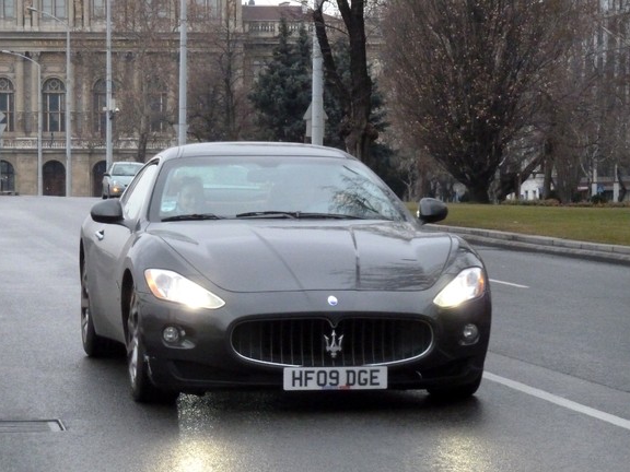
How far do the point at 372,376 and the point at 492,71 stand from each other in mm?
44028

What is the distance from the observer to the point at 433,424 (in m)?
7.73

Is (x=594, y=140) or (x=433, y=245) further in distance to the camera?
(x=594, y=140)

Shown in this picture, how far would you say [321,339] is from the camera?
25.4 ft

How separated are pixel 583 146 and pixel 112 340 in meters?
51.9

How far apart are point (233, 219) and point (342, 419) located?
1641 mm

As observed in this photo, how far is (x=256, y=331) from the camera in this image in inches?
305

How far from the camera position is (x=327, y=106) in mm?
73130

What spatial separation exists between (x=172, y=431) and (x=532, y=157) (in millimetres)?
62544

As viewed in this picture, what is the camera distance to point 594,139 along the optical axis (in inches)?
2495

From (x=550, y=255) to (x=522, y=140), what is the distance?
126 feet

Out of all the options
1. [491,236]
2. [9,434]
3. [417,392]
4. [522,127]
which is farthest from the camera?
[522,127]

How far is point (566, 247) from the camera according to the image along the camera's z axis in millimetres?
26386

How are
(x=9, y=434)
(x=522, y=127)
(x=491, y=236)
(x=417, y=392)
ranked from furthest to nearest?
(x=522, y=127) > (x=491, y=236) > (x=417, y=392) > (x=9, y=434)

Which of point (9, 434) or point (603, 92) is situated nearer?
point (9, 434)

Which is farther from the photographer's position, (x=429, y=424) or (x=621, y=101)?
(x=621, y=101)

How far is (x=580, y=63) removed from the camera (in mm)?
63942

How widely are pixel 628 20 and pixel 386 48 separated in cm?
907

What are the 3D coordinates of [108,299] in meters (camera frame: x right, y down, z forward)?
(-1.30, 0.40, 9.41)

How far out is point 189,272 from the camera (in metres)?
7.88

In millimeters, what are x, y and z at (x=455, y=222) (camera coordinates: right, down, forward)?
(3180, -309, 33925)

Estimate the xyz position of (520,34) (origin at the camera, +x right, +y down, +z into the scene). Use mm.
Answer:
(6929, -6818, 50666)

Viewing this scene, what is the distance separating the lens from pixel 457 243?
8.54 metres
